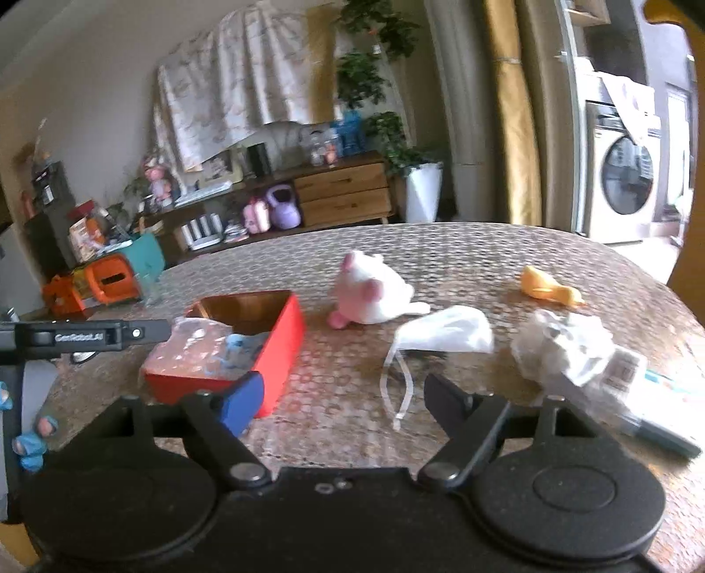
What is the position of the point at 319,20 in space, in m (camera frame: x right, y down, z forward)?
(-0.162, -1.616, 1.367)

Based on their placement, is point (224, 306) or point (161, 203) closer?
point (224, 306)

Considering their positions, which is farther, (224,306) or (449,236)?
(449,236)

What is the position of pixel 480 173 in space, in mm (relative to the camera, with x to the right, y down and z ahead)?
(718, -686, 1566)

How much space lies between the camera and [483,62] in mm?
1205

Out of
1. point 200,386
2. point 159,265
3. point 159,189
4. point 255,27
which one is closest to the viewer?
point 200,386

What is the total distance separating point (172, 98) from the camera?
5.139ft

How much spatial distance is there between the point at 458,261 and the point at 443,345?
0.25 m

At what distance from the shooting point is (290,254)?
73.3 cm

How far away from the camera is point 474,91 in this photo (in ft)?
4.31

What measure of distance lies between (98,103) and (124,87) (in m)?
0.29

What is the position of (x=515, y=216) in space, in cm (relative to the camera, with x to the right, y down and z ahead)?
(85.9, -43.2, 148.3)

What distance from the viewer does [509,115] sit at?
122.6 centimetres

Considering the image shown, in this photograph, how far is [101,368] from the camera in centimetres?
49.5

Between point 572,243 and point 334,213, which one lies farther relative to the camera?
point 334,213

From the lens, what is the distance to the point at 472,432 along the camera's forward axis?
0.07 meters

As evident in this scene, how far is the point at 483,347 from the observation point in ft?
1.20

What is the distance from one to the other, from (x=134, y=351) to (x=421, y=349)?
1.686 feet

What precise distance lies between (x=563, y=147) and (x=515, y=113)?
28.7cm

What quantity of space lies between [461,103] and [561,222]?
0.80 meters

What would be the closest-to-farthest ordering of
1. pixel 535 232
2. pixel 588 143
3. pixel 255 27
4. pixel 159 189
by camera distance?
pixel 535 232, pixel 588 143, pixel 255 27, pixel 159 189

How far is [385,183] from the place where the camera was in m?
1.70

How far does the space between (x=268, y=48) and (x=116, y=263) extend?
1590mm
